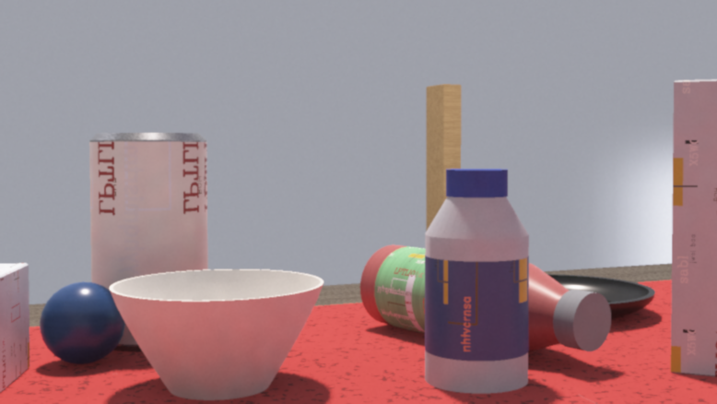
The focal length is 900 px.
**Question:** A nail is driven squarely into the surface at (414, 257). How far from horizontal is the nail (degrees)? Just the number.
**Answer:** 60

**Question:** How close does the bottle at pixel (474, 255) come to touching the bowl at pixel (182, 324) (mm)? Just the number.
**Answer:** 49

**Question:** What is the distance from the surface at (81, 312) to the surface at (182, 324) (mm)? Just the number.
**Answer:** 100

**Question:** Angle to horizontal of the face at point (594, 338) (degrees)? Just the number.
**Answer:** 90

